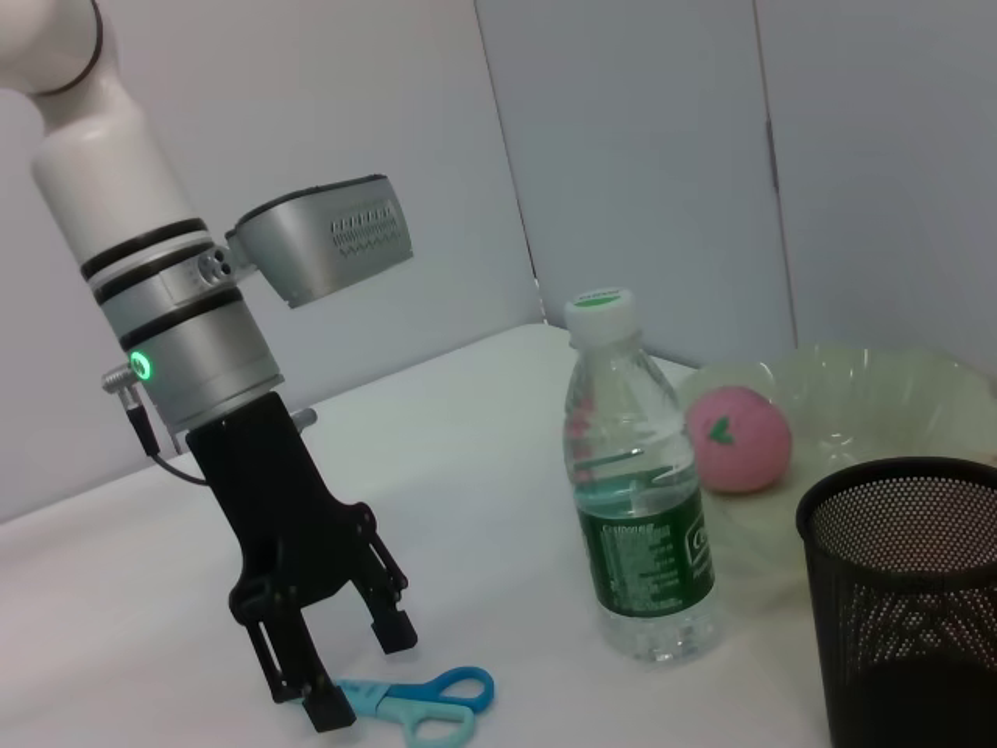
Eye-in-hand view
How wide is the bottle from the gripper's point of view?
5.6cm
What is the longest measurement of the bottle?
18.2cm
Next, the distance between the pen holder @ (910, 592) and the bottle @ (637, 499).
13.5cm
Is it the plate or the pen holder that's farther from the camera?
the plate
